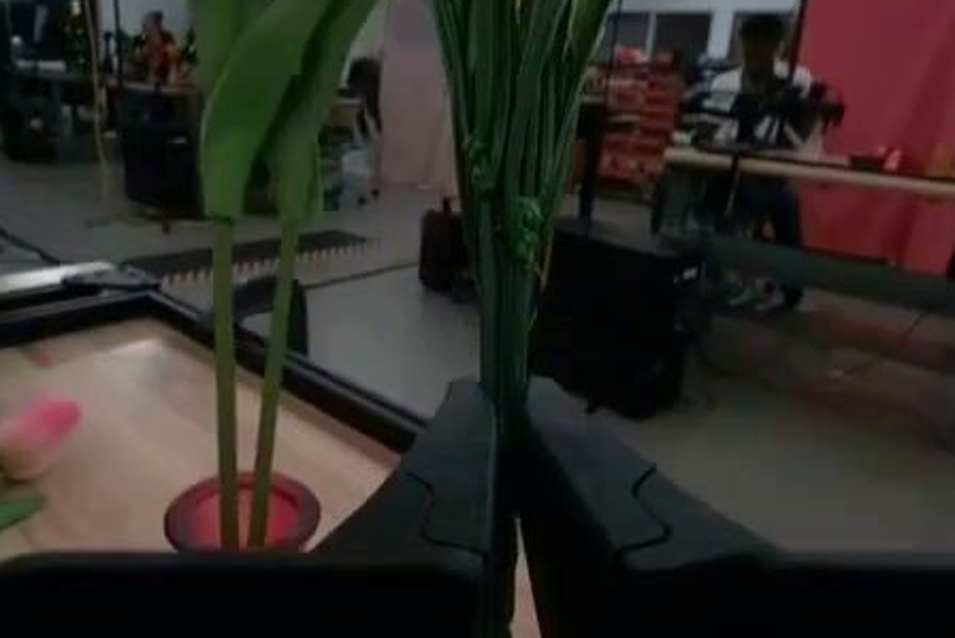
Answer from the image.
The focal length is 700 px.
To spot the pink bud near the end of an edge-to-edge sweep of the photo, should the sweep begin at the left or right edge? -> Right
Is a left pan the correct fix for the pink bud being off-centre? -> Yes
